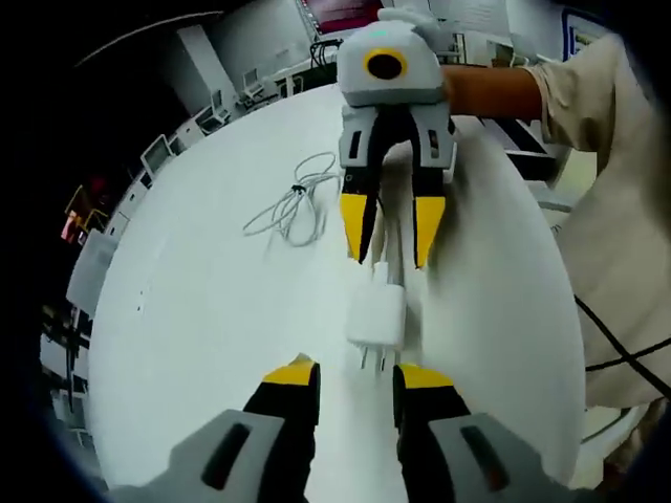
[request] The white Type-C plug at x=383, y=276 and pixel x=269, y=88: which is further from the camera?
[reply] Pixel x=269, y=88.
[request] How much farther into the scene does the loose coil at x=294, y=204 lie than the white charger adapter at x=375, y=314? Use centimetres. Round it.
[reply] 12 cm.
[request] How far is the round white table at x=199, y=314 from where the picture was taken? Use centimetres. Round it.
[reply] 21 cm.
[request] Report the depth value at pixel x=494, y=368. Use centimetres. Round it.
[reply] 12 cm.
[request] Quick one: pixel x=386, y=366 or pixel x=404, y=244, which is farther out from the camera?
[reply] Pixel x=404, y=244.
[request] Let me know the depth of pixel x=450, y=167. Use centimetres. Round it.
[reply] 14 cm.
